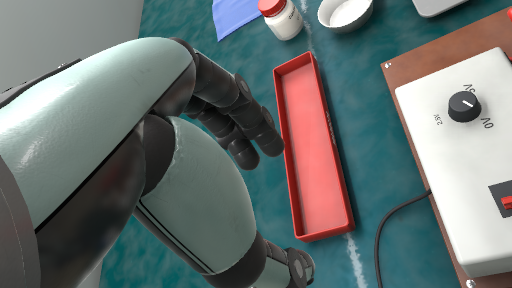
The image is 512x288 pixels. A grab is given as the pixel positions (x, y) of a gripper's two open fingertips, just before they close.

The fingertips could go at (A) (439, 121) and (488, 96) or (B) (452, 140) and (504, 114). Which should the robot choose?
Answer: A

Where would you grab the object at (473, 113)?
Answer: [[437, 115], [491, 103]]

